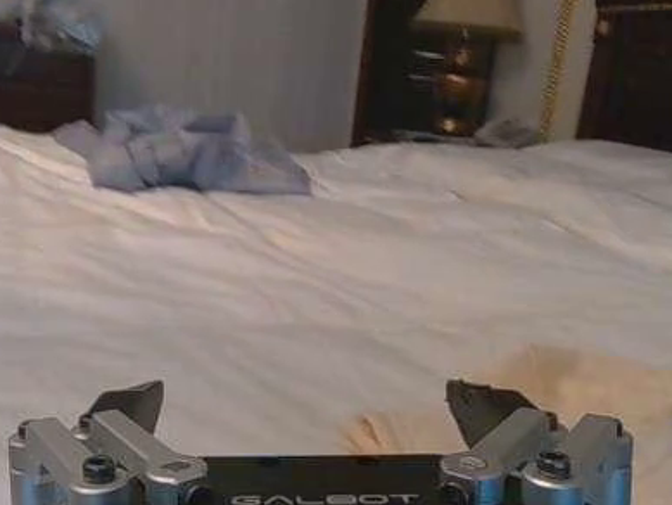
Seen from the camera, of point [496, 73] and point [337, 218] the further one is point [496, 73].
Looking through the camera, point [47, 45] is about 9.1 ft away.
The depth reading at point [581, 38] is 8.4 ft.
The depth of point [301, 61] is 12.7 ft.
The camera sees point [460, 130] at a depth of 9.4 ft.
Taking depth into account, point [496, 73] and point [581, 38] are 1.5 ft apart.
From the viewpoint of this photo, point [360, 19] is 13.0 ft away.
